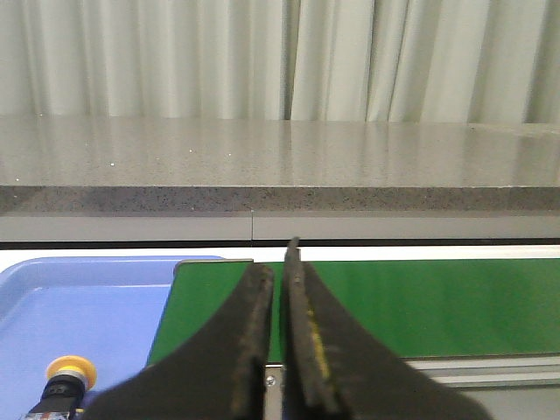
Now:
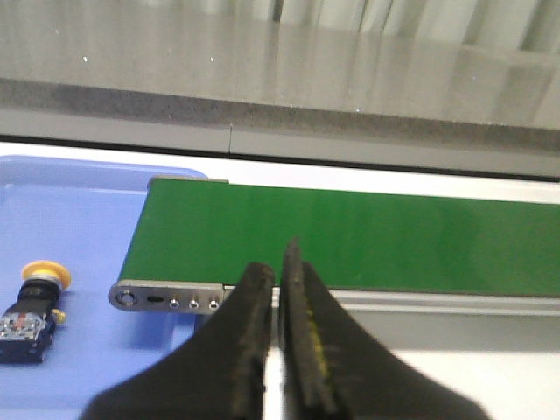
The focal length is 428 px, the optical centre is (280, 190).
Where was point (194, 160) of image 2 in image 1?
[218, 250]
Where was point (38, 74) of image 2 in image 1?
[68, 180]
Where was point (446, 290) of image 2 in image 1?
[502, 354]
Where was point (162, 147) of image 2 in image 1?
[186, 239]
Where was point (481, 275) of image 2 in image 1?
[536, 335]
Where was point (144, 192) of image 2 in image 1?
[170, 283]
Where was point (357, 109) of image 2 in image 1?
[374, 184]
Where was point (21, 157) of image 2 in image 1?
[49, 258]
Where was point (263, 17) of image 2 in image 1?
[275, 117]
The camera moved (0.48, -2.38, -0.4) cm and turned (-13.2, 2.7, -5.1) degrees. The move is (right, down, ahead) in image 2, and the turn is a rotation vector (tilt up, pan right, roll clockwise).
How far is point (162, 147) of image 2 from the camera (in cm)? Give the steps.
Same point in image 1: (186, 239)
Lens distortion: small
Without the rotation = (186, 239) rotated by (13.2, -2.7, 5.1) degrees = (165, 130)
Parallax in y = 130 - 147 = -17 px
Pixels from centre = 130 - 190 = -60 px
Depth = (focal length * move down - pixels from centre * move ahead) / parallax = (428 * (-2.38) - (-60) * (-0.4)) / (-17) = (-1018.64 - 24) / (-17) = -1042.64 / (-17) = 61.3 cm
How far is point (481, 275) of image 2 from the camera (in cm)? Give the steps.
Same point in image 1: (536, 335)
Lens distortion: small
Without the rotation = (536, 335) rotated by (13.2, -2.7, 5.1) degrees = (488, 248)
Parallax in y = 248 - 275 = -27 px
Pixels from centre = 248 - 190 = 58 px
Depth = (focal length * move down - pixels from centre * move ahead) / parallax = (428 * (-2.38) - 58 * (-0.4)) / (-27) = (-1018.64 - (-23.2)) / (-27) = -995.44 / (-27) = 36.9 cm
